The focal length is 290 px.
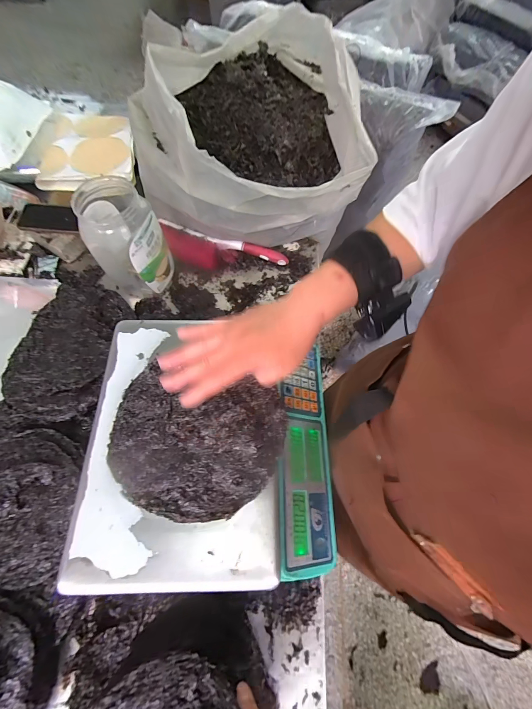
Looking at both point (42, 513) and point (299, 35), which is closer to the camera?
point (42, 513)

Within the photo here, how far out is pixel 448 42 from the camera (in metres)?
1.553

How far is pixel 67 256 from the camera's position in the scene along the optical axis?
709mm

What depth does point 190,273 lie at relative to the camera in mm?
731

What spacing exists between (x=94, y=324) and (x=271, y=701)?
0.648m

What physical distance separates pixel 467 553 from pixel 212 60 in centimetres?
107.7

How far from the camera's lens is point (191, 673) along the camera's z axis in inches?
11.90

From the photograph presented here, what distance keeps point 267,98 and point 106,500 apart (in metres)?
0.937

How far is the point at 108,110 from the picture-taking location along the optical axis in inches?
44.31

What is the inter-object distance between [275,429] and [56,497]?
390mm

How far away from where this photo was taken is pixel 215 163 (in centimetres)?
51.0

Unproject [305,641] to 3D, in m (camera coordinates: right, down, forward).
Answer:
(0.059, 0.427, 0.437)

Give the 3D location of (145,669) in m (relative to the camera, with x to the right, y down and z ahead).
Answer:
(-0.129, 0.337, 0.314)

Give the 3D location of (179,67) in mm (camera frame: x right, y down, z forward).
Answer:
(-209, -696, 713)

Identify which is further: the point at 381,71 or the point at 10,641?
the point at 381,71

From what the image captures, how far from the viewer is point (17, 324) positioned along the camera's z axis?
2.205ft

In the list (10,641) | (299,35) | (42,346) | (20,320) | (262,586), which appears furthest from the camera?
(299,35)

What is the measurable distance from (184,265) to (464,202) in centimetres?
62.2

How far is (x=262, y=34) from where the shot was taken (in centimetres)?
80.1

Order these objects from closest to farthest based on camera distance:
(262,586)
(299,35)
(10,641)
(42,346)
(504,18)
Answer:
(262,586) < (10,641) < (42,346) < (299,35) < (504,18)

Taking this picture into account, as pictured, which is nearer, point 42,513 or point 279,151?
point 42,513

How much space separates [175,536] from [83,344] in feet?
1.392

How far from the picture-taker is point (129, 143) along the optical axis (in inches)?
34.34
